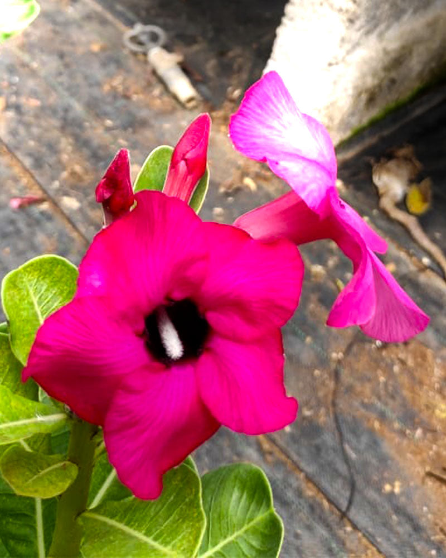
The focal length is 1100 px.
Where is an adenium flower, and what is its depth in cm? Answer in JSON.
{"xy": [171, 336], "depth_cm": 24.1}
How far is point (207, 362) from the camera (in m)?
0.24
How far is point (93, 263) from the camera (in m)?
0.23
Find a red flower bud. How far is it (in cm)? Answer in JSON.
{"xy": [188, 159], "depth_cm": 25.6}
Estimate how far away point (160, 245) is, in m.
0.23
